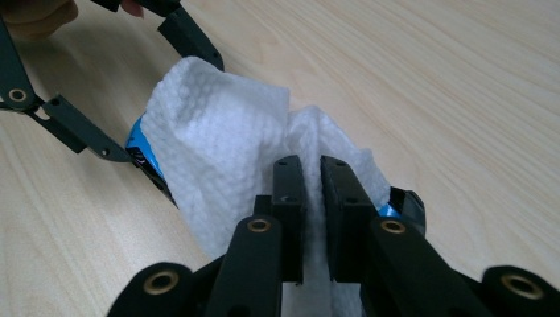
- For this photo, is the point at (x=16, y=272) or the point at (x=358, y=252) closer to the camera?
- the point at (x=358, y=252)
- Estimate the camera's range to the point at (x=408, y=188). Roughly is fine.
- around 15 cm
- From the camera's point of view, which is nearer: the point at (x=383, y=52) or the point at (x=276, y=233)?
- the point at (x=276, y=233)
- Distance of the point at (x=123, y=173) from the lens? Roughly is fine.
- around 15 cm
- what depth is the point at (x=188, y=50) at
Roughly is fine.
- around 16 cm
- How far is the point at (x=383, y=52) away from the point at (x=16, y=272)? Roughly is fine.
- around 25 cm
